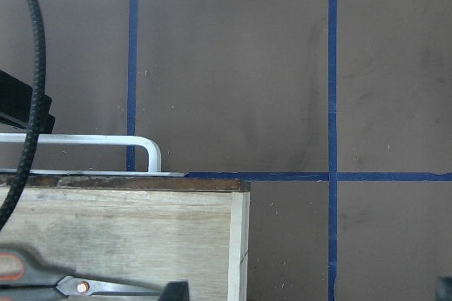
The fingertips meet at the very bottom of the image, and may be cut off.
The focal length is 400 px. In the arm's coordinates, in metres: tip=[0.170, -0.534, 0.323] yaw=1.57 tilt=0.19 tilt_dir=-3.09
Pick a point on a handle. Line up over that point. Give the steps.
Handle: pixel (15, 300)
Spot straight below the gripper: (296, 215)
Gap right in the picture ≈ -0.251 m
Gap up in the picture ≈ -0.058 m
Picture right, in the arm's axes = (cos(yaw), sin(yaw)) = (cos(1.57), sin(1.57)) = (0.001, 1.000)
Picture up, in the arm's axes = (-sin(yaw), cos(yaw)) = (-1.000, 0.001)
Move = gap right · picture right + gap up · picture up = -0.251 · (0.001, 1.000) + (-0.058) · (-1.000, 0.001) = (0.058, -0.251) m
Goal = tip + move = (0.170, -0.534) + (0.058, -0.251) = (0.228, -0.785) m
Distance to move = √(0.058² + (-0.251)²) = 0.258 m
Already lined up (within 0.02 m)? 0.258 ≥ 0.02, so no
